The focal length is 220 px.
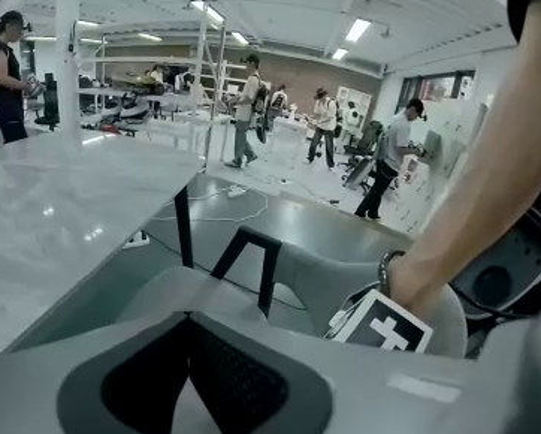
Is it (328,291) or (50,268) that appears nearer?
(50,268)

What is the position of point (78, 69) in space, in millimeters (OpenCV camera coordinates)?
(-2475, -2103, 1978)

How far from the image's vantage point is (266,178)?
3305 millimetres

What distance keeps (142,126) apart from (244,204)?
5.407 feet

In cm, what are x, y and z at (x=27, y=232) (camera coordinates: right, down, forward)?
(-33.5, 2.8, 19.8)

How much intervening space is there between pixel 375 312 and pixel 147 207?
1.158ft

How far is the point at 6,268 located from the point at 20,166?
366mm

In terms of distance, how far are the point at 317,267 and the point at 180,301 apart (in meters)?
0.348

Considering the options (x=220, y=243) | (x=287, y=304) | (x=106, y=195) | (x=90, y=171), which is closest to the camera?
(x=106, y=195)

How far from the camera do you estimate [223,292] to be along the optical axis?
24.04 inches

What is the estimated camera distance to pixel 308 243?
1.920 meters

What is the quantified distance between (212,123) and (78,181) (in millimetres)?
2649

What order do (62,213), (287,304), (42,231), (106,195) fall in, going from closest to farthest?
(42,231) → (62,213) → (106,195) → (287,304)

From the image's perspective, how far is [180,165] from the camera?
53.9 centimetres

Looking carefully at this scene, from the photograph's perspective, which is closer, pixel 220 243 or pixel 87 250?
pixel 87 250

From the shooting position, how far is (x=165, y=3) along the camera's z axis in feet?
9.708

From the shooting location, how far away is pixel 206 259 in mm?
1345

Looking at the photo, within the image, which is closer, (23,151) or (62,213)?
(62,213)

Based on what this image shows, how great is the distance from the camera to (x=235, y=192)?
226.2cm

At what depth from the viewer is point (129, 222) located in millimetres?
300

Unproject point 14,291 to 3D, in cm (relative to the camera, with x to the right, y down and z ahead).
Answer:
(-26.6, 9.0, 13.5)

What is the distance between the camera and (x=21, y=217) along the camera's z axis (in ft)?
0.692

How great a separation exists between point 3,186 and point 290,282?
69.6 cm
